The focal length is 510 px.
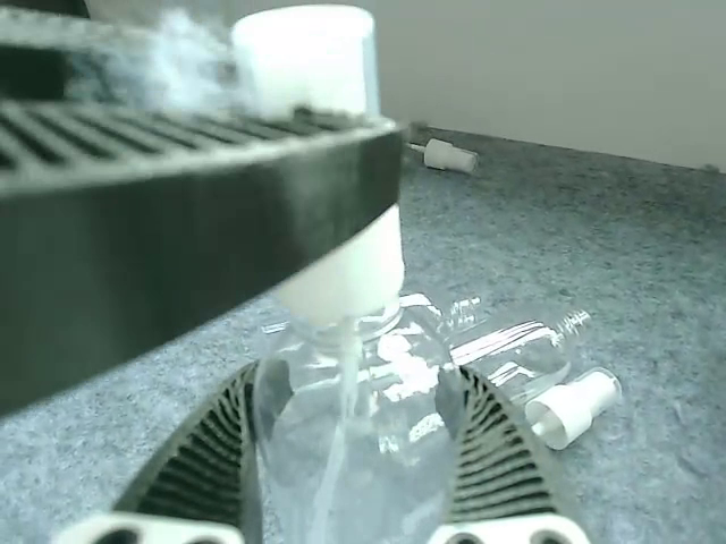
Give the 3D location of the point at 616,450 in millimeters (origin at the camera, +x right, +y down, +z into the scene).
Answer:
(103, 76, 220)

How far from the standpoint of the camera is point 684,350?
0.26m

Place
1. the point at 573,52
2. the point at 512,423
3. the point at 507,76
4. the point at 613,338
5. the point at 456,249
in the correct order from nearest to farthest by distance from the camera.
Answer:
the point at 512,423, the point at 613,338, the point at 456,249, the point at 573,52, the point at 507,76

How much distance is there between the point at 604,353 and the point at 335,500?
203mm

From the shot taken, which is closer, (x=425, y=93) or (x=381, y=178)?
(x=381, y=178)

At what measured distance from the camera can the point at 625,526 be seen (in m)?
0.20

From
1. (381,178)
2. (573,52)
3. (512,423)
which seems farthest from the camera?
(573,52)

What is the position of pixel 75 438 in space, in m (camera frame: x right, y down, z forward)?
(-0.142, 0.078, 0.243)

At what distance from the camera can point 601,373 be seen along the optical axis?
0.768ft

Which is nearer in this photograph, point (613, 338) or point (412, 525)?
point (412, 525)

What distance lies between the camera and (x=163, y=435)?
0.24 metres

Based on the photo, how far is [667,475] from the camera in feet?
0.69

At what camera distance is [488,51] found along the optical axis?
16.85 inches

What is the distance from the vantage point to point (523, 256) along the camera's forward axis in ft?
1.08

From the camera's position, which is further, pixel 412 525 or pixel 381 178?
pixel 412 525

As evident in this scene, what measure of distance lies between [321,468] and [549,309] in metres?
0.22

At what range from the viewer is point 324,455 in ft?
0.33

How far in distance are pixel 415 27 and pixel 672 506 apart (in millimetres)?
400

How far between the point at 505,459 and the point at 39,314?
7.6 cm

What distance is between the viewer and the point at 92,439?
0.24 m

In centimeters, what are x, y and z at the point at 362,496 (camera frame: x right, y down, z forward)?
(-0.3, 4.4, 10.2)

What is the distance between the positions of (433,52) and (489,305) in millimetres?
264

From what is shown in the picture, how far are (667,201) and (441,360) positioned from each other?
1.083 feet
